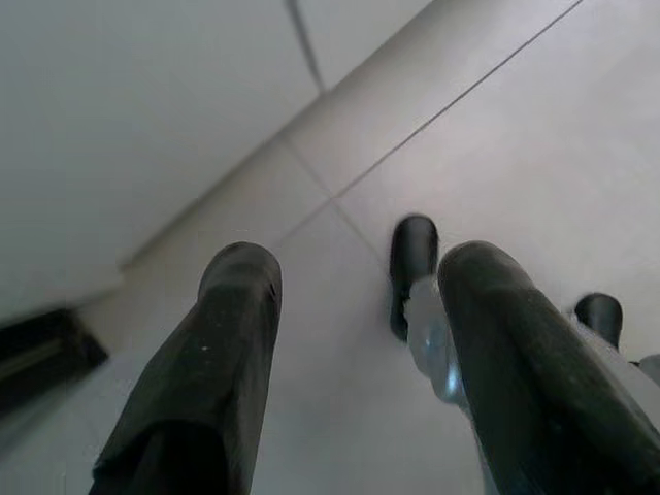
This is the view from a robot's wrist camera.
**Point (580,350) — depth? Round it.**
~6cm

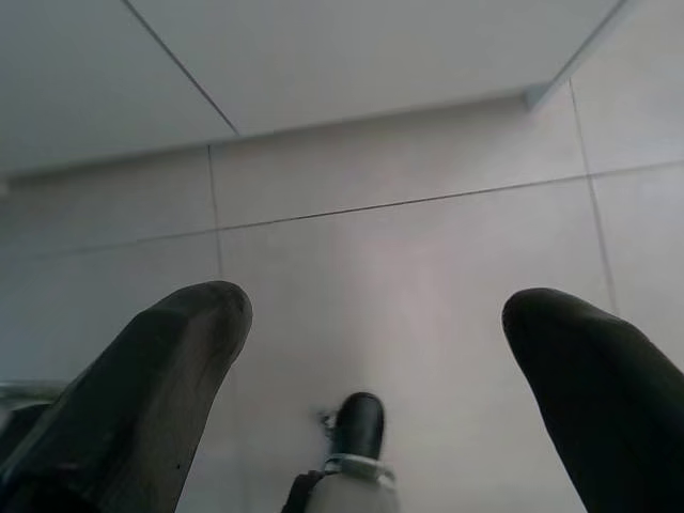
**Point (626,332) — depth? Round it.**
~7cm

